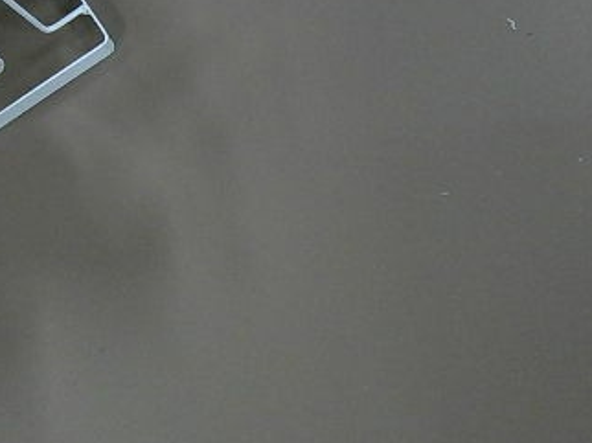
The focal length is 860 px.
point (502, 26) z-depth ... 18.7 in
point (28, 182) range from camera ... 18.7 in
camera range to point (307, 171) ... 18.4 in
